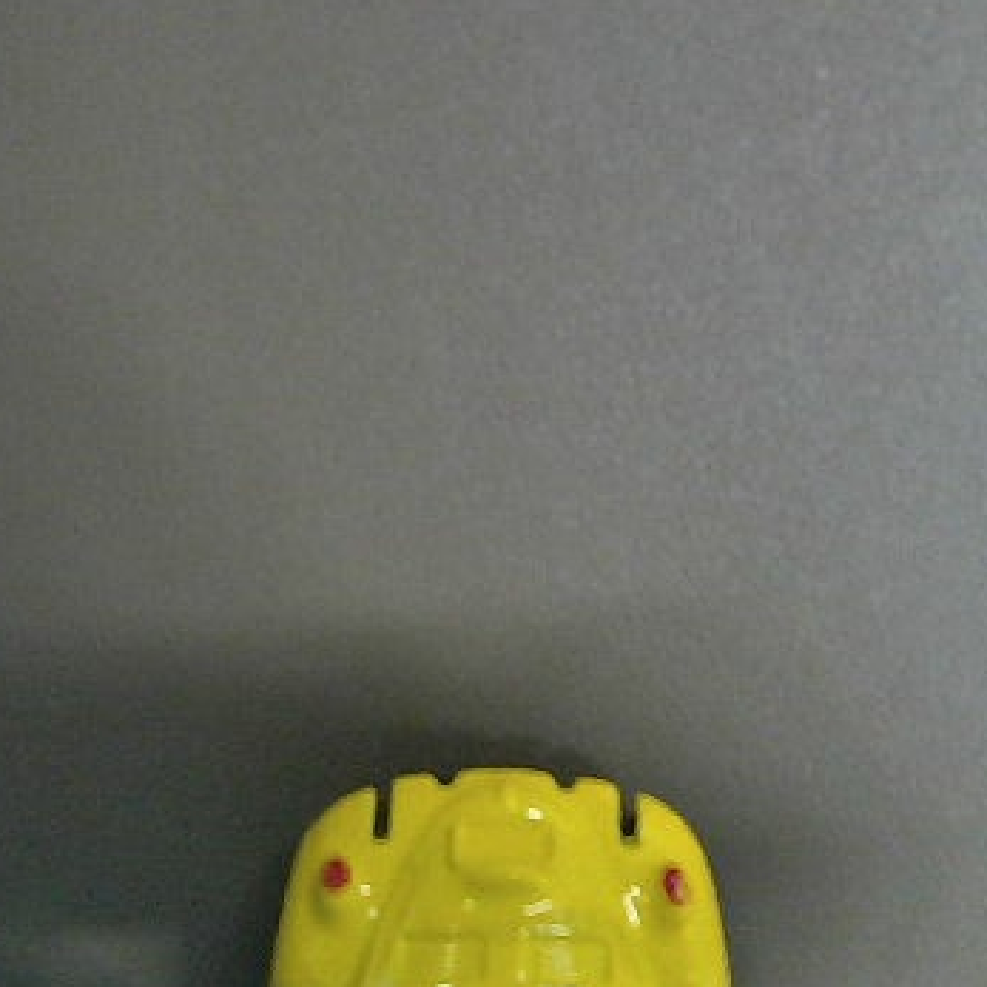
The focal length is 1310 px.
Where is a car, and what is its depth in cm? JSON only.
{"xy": [502, 977], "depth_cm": 12.1}
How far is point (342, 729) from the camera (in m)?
0.141
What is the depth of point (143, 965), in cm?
15.2
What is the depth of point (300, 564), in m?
0.134
